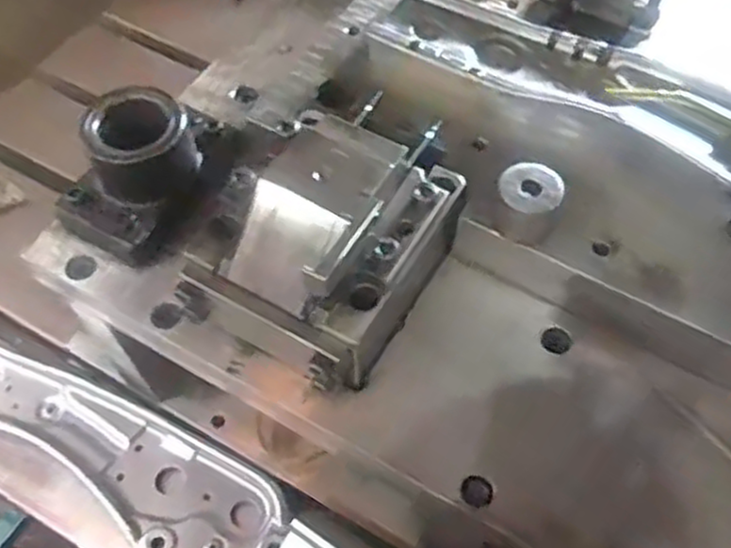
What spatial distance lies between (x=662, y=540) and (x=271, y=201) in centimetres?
31.5

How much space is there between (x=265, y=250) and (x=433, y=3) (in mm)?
271

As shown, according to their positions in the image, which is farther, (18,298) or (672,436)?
(18,298)

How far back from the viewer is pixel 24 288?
2.703 ft

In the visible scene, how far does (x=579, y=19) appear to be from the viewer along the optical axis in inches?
23.94

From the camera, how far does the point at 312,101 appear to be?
1.825ft

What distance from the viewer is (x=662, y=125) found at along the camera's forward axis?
0.52 m

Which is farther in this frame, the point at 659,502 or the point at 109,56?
the point at 109,56

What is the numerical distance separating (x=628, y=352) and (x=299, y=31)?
0.40m

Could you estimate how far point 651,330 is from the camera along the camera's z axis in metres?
0.48

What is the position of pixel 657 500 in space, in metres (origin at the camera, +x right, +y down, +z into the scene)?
(0.182, 0.141, 0.452)

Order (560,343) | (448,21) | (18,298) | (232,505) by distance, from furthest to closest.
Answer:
(18,298), (232,505), (448,21), (560,343)

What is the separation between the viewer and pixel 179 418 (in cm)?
68.0

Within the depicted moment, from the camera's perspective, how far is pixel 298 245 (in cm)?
44.6

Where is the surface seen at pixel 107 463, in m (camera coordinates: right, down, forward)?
(-0.233, 0.172, 0.673)

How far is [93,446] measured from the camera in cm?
68.7

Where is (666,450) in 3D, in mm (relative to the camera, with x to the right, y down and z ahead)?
(190, 112, 460)

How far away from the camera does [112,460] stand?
67.7 cm

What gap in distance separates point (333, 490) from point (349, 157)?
0.30 meters

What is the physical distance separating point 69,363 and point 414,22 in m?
0.49

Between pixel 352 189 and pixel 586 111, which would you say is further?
pixel 586 111

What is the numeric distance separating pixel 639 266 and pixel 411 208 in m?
0.15

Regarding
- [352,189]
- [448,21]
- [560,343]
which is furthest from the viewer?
[448,21]
